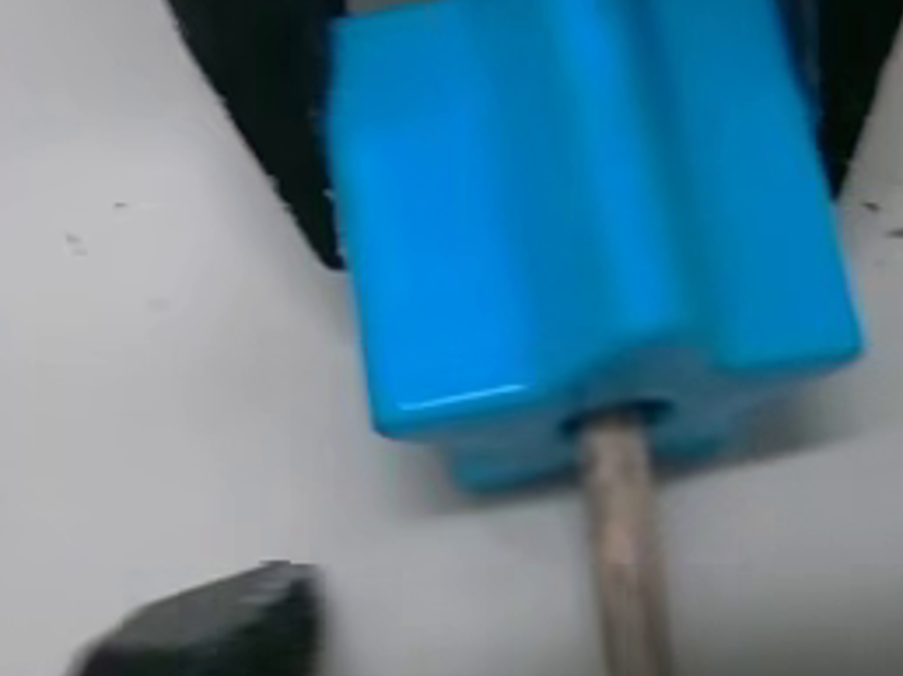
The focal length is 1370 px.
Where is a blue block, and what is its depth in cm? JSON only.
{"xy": [572, 155], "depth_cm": 8.2}
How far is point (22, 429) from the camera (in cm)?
10.7
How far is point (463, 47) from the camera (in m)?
0.090
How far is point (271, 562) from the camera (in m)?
0.104
